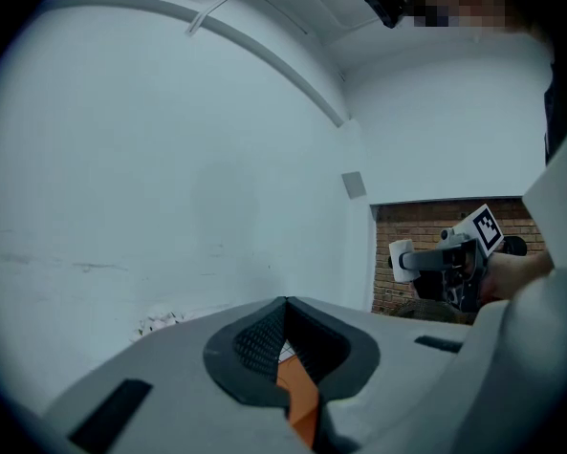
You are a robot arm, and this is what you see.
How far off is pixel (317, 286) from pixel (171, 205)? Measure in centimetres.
About 80.7 cm.

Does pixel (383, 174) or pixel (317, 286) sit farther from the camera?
Pixel (383, 174).

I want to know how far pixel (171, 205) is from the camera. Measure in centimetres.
About 34.0 cm.

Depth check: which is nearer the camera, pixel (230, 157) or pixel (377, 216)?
Pixel (230, 157).

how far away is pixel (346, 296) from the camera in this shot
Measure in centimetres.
About 110.0 cm.

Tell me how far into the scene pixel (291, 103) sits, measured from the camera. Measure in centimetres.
About 68.6 cm.

